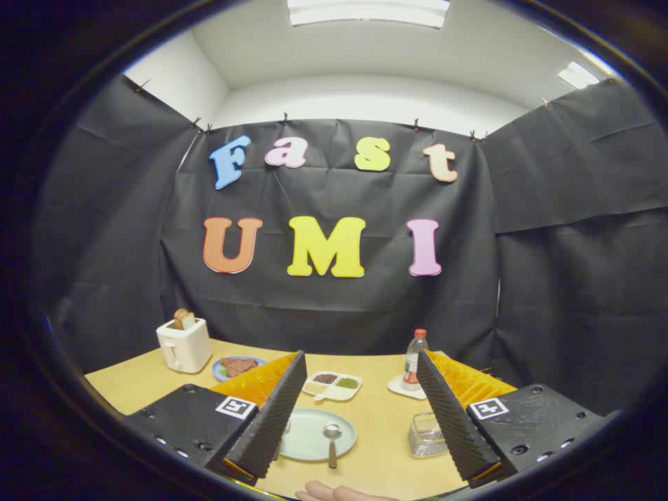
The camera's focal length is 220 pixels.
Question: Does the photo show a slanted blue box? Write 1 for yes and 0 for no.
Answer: 0

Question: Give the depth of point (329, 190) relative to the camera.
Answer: Looks like 41.5 inches.

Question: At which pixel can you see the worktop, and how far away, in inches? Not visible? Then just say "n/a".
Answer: (378, 403), 17.9 inches

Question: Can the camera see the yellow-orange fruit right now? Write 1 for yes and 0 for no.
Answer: 0

